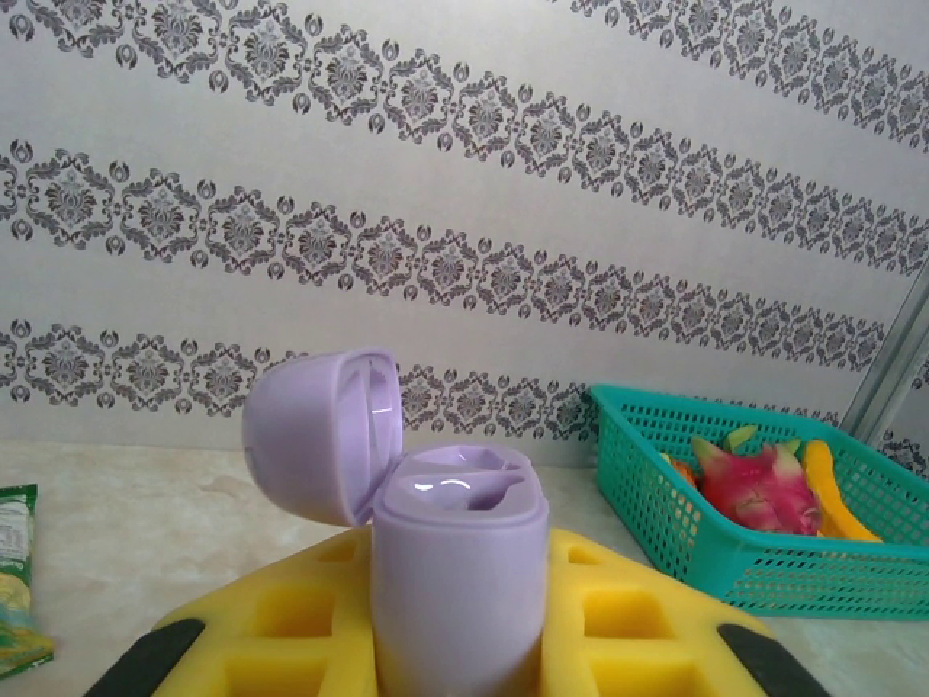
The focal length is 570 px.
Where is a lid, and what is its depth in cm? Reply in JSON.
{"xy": [324, 414], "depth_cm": 6.5}
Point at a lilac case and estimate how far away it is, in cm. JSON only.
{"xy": [456, 514], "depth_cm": 6.0}
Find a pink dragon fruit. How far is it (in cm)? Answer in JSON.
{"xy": [759, 490], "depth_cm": 52.1}
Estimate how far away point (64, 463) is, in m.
0.453
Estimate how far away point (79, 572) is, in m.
0.361
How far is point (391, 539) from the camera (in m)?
0.060
